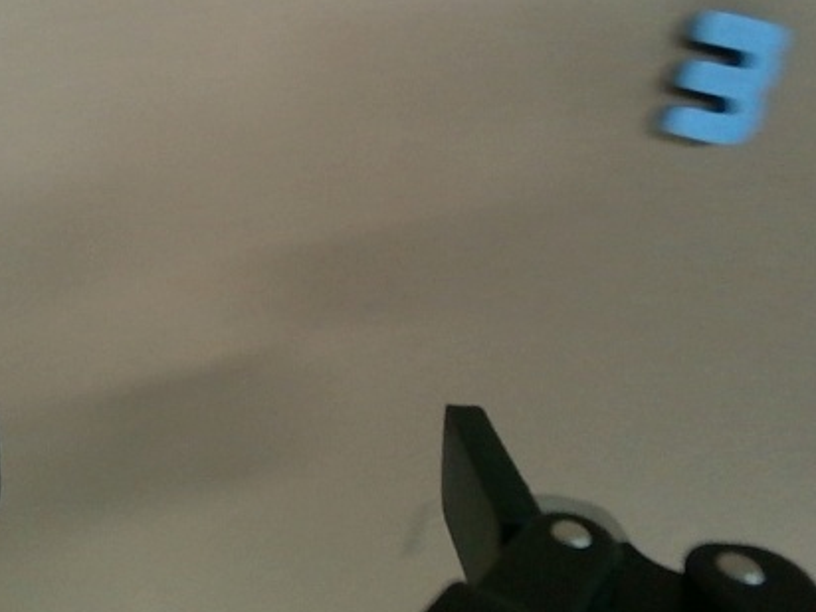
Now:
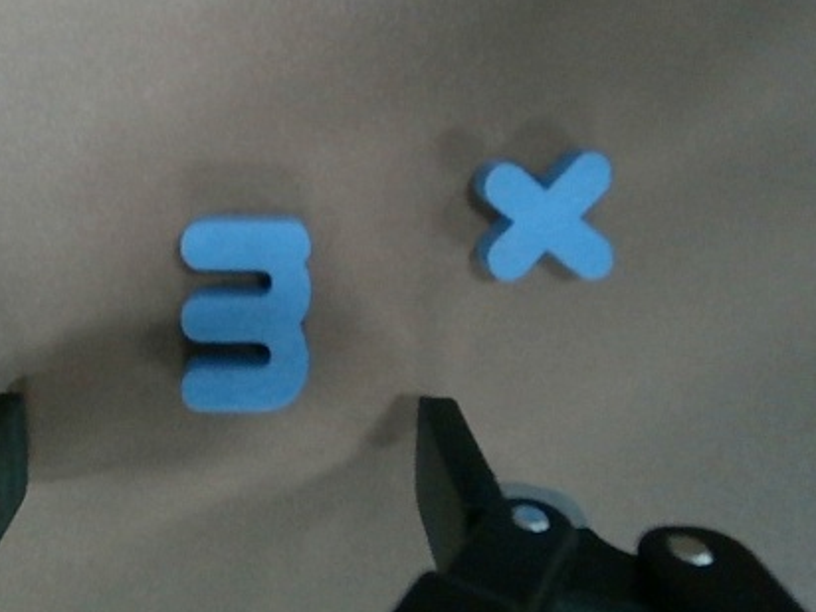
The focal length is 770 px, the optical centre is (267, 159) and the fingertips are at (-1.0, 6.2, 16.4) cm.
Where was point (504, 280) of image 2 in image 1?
out of view
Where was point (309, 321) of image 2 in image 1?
[773, 93]
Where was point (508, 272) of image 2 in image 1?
out of view
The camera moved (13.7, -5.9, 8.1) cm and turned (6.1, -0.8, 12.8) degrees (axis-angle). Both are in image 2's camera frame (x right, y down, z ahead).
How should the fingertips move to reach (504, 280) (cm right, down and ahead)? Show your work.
In image 1: out of view, so can't triangulate
Depth by eye ~ 14.5 cm
Right of the camera = (x - centre x) * depth / focal length = (504 - 267) * 14.5 / 770 = 4.5 cm
Down from the camera = (y - centre y) * depth / focal length = (280 - 159) * 14.5 / 770 = 2.3 cm
From the fingertips = (right, down, depth) - fingertips = (4.5, 2.3, 14.5) - (-1.0, 6.2, 16.4) = (5.5, -3.9, -1.9) cm
Would closing now pinch that exact spot? no
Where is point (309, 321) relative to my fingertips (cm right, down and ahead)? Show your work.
In image 1: (773, 93)
Lens distortion: small
Corrected for the turn = (773, 93) rotated by (-6.1, 0.8, -12.8) degrees = (765, 63)
Parallax in x = 765 - 309 = 456 px
Pixels from centre = 765 - 267 = 498 px
Depth = (focal length * move right - pixels from centre * move ahead) / parallax = (770 * 13.7 - 498 * 8.1) / 456 = (10549 - 4033.8) / 456 = 6515.2 / 456 = 14.3 cm
Right of the camera = (x - centre x) * depth / focal length = (309 - 267) * 14.3 / 770 = 0.8 cm
Down from the camera = (y - centre y) * depth / focal length = (321 - 159) * 14.3 / 770 = 3.0 cm
From the fingertips = (right, down, depth) - fingertips = (0.8, 3.0, 14.3) - (-1.0, 6.2, 16.4) = (1.8, -3.2, -2.1) cm
Would closing now pinch that exact spot? no
